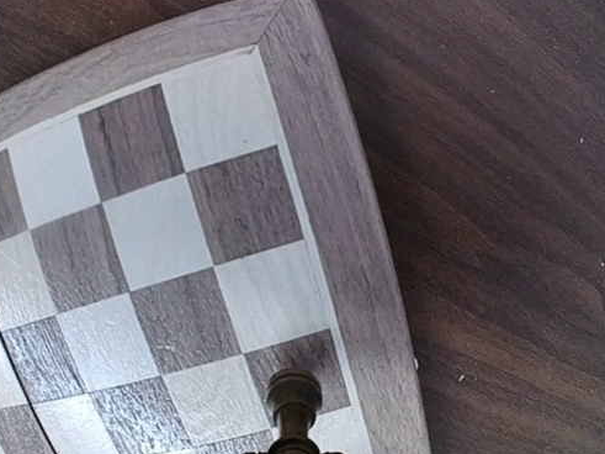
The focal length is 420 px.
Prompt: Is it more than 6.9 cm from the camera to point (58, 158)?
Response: Yes

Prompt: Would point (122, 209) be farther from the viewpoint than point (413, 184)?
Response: No

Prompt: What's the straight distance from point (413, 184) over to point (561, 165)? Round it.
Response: ~8 cm

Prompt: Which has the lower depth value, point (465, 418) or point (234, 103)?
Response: Point (234, 103)

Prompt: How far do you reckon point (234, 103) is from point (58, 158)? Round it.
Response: ~6 cm

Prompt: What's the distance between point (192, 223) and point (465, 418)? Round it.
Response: ~15 cm

